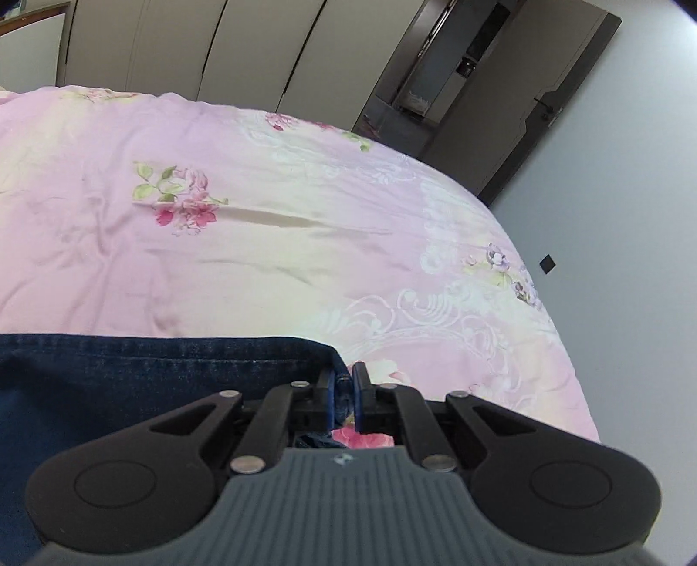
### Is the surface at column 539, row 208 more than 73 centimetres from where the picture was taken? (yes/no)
yes

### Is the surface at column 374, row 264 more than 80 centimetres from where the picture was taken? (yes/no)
no

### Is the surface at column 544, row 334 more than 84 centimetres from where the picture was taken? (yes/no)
no

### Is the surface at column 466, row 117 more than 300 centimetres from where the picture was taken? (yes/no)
no

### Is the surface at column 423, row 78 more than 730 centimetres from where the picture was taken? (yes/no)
no

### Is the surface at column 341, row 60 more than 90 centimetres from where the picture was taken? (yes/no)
yes

